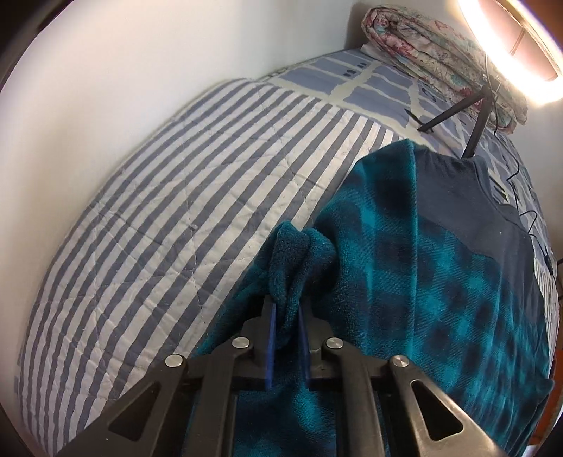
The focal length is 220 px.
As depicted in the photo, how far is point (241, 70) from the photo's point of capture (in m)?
0.314

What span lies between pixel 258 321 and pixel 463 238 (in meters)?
0.239

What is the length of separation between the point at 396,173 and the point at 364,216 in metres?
0.062

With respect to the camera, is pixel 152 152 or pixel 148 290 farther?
pixel 152 152

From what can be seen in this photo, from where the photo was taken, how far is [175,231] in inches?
7.29

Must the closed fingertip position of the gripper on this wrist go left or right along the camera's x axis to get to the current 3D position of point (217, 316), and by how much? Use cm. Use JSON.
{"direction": "left", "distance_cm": 5.3}

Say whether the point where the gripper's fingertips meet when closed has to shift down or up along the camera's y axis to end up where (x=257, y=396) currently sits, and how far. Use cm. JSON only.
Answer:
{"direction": "down", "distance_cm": 6.6}

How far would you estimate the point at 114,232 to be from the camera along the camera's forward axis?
17.9 cm

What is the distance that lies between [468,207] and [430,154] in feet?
0.292

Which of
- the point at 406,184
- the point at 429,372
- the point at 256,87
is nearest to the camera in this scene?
the point at 429,372

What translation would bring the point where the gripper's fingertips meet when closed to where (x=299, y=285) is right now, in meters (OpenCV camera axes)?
(0.007, -0.013, -0.013)

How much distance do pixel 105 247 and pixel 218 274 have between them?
5.46 inches

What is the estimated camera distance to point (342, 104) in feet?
1.046

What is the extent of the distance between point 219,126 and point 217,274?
19.4 cm

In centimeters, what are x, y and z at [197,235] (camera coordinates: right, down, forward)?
(-7.9, -0.6, 18.4)

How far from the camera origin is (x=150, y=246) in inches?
6.98

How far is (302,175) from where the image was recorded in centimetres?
22.0

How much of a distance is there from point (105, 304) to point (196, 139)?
0.714 feet

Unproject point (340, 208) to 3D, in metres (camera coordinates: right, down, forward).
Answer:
(0.043, -0.026, 0.163)

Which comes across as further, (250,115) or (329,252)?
(250,115)

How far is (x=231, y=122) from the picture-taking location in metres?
0.250

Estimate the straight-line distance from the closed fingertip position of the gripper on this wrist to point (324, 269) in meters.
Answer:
0.031

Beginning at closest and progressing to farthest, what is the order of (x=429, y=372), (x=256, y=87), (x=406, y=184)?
1. (x=429, y=372)
2. (x=406, y=184)
3. (x=256, y=87)

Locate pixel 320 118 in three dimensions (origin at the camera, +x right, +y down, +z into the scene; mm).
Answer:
(52, -175, 269)

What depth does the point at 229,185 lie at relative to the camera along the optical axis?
0.208 meters

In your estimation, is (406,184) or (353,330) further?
(406,184)

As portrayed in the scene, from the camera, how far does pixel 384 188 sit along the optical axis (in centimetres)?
18.3
